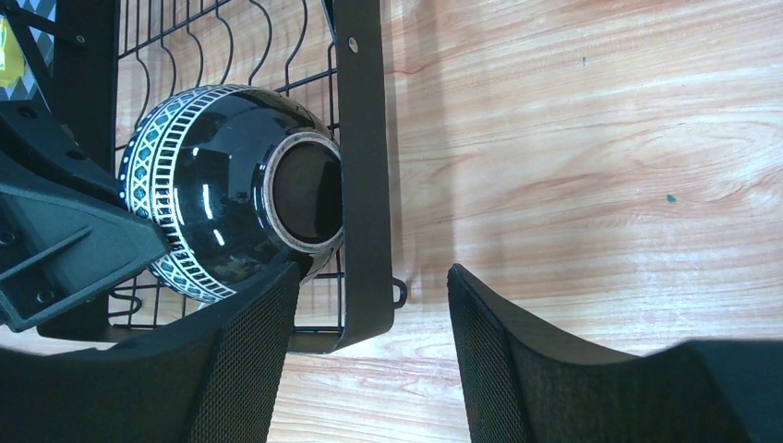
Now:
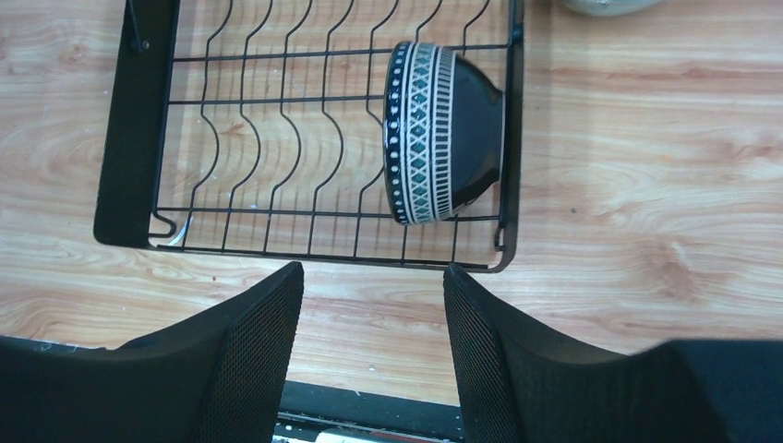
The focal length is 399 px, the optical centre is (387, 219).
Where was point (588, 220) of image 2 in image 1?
[701, 209]
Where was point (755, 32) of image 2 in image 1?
out of view
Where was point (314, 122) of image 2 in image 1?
hidden
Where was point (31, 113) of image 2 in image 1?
hidden
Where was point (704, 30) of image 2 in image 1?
out of view
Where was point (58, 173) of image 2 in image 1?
hidden
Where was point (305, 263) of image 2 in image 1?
[321, 317]
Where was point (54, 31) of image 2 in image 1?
hidden
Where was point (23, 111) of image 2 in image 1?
hidden
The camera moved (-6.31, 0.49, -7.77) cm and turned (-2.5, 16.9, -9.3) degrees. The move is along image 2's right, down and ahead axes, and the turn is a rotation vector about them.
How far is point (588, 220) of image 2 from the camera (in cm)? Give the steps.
In image 1: (701, 209)
Lens distortion: small
Without the rotation = (701, 209) rotated by (2.5, -16.9, 9.3) degrees = (542, 229)
Disparity in x = 542 - 588 = -46 px
Pixels from centre = 542 - 387 = 155 px
Depth = (focal length * move right - pixels from centre * move ahead) / disparity = (399 * (-6.31) - 155 * (-7.77)) / (-46) = (-2517.69 - (-1204.35)) / (-46) = -1313.34 / (-46) = 28.6 cm
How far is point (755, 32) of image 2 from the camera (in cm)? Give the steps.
In image 1: out of view, so can't triangulate
Depth by eye: about 28.0 cm
